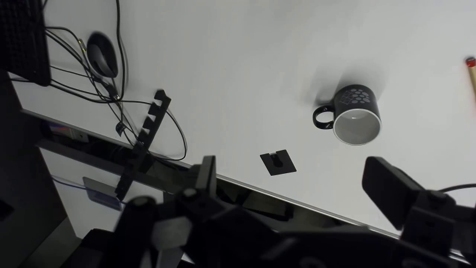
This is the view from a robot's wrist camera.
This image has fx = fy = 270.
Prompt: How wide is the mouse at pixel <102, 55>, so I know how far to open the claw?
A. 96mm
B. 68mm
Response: B

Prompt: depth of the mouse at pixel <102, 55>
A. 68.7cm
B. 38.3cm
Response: A

